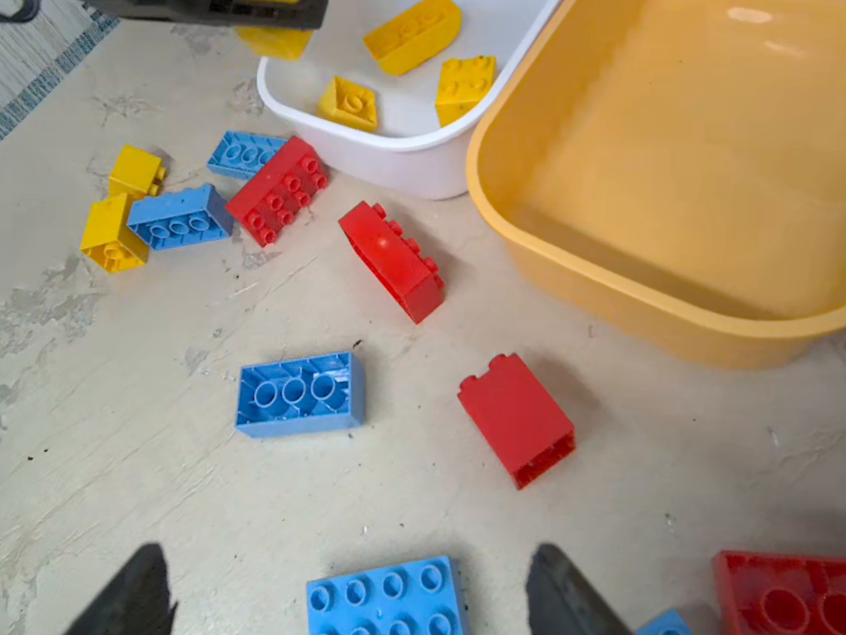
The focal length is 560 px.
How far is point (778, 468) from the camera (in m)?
0.222
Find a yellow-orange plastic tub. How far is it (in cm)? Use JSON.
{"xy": [731, 131], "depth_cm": 29.4}
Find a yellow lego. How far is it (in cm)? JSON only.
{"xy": [415, 37], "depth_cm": 38.6}
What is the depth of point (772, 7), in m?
0.318
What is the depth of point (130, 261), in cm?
40.3
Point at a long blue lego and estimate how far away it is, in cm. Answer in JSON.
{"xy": [382, 616], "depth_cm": 23.0}
